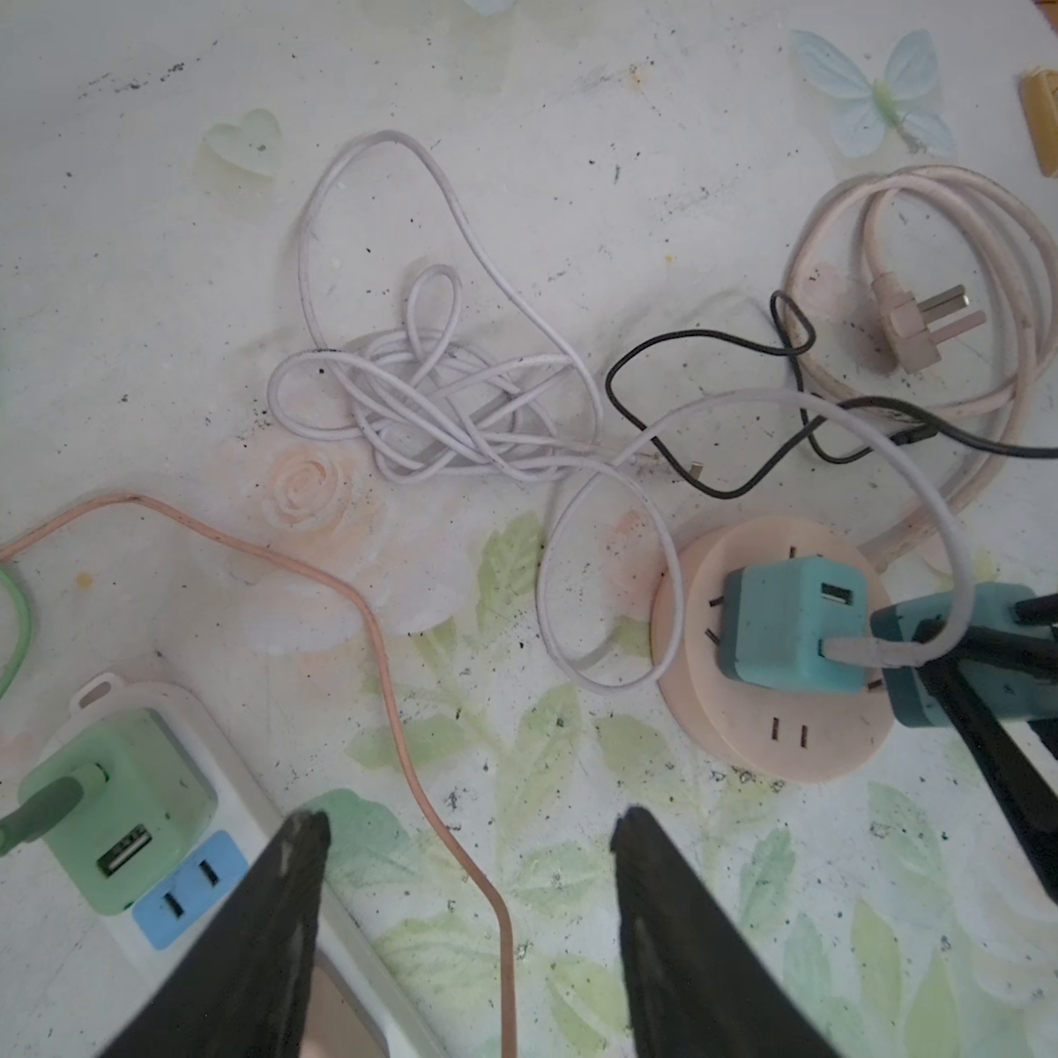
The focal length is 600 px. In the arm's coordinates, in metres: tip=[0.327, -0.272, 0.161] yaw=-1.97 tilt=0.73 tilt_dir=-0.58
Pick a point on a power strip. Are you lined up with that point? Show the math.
Power strip: at (234, 778)
Spot straight below the gripper: (409, 751)
Offset right in the picture: about -0.060 m
Offset up in the picture: about -0.006 m
Picture right, in the arm's axes = (cos(yaw), sin(yaw)) = (cos(-1.97), sin(-1.97)) = (-0.389, -0.921)
Picture up, in the arm's axes = (-sin(yaw), cos(yaw)) = (0.921, -0.389)
Move = offset right * picture right + offset up * picture up = -0.060 * (-0.389, -0.921) + (-0.006) * (0.921, -0.389) = (0.018, 0.058) m
New position = tip + move = (0.327, -0.272) + (0.018, 0.058) = (0.345, -0.214) m
Length of the move = sqrt(0.018^2 + 0.058^2) = 0.061 m
Lined up (within 0.02 m)? 0.061 >= 0.02, so no
